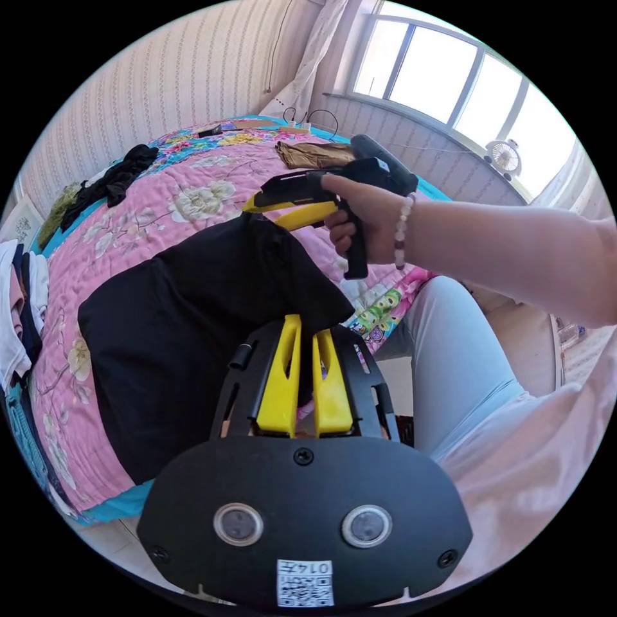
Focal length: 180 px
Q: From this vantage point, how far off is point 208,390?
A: 0.179 m
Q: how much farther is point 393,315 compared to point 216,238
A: 0.139 m
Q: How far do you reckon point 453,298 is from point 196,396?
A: 0.475 m
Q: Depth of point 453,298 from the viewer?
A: 0.315 m
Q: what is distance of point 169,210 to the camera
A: 0.316 m
